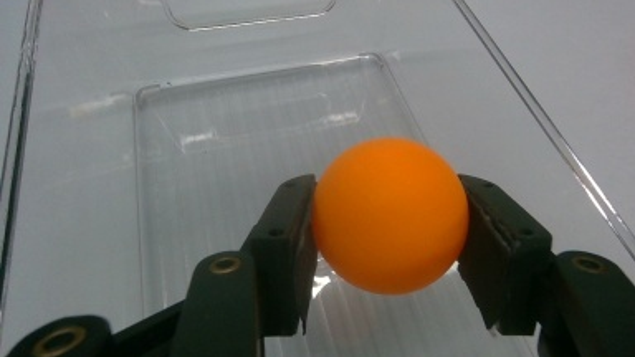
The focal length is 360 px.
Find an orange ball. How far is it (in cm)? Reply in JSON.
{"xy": [412, 238], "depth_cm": 7.4}
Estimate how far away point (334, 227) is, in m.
0.08
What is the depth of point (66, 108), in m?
0.20
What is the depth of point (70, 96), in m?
0.20
